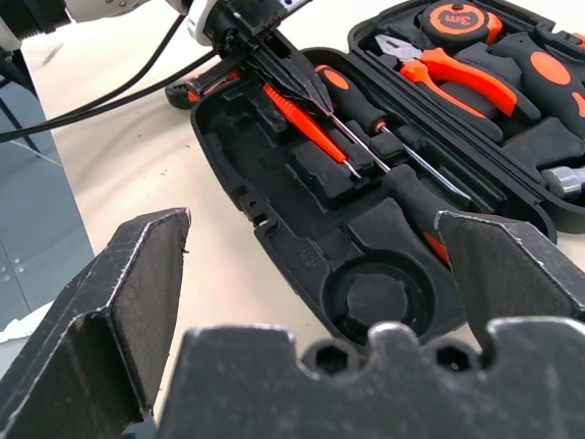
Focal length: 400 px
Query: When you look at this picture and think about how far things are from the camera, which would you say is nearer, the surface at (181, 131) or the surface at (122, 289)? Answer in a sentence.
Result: That would be the surface at (122, 289).
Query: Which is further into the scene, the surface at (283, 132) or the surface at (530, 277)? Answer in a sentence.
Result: It's the surface at (283, 132).
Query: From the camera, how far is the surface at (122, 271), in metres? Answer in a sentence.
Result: It's 0.065 metres away.
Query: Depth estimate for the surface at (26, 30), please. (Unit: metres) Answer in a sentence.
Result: It's roughly 0.266 metres from the lens.
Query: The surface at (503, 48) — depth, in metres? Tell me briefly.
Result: Approximately 0.312 metres.
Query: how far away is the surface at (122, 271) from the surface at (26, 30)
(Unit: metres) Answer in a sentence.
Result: I'd say 0.287 metres.
